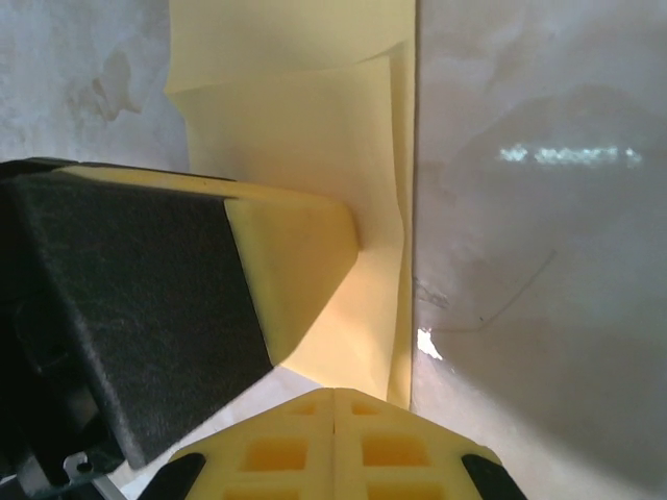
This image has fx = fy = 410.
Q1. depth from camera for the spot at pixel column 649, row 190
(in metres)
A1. That's 0.067 metres.

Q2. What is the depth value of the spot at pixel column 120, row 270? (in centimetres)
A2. Looks like 6.3 centimetres.

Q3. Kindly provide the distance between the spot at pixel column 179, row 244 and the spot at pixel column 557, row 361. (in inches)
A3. Somewhere around 3.0 inches.

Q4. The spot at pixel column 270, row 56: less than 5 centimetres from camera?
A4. no

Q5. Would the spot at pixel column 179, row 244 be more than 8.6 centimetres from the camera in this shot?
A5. no

